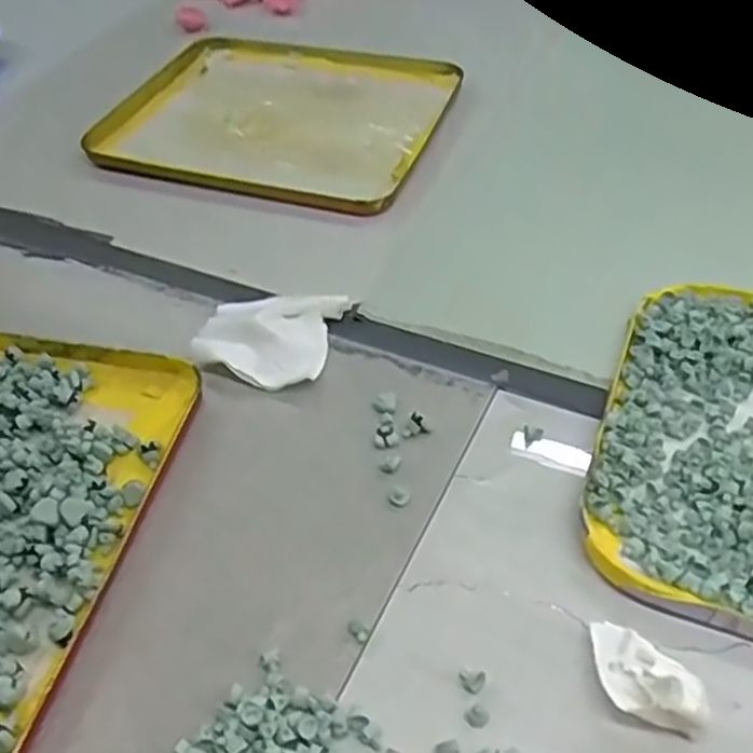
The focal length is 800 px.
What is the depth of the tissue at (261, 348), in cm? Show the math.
Edges: (189, 355), (353, 302)
Actual size ≈ 9.7 cm
Size in the image = √((353 − 189)² + (355 − 302)²) = 172 px
Depth = focal length × actual size / size in the image = 800 × 9.7 / 172 = 45.1 cm
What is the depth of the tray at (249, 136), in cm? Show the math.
Edges: (81, 143), (462, 71)
Actual size ≈ 29.8 cm
Size in the image = √((462 − 81)² + (143 − 71)²) = 388 px
Depth = focal length × actual size / size in the image = 800 × 29.8 / 388 = 61.4 cm
